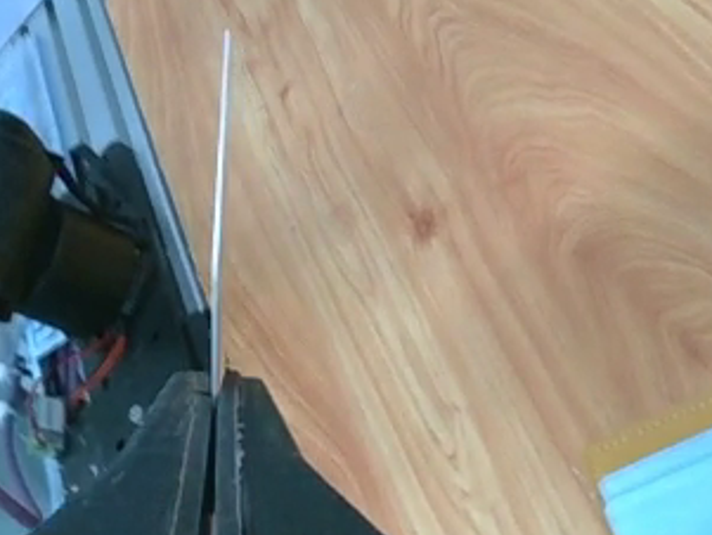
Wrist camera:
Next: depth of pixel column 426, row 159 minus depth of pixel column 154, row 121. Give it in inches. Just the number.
-5.7
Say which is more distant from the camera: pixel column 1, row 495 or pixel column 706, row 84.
pixel column 1, row 495
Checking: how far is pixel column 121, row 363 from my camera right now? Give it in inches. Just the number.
20.1
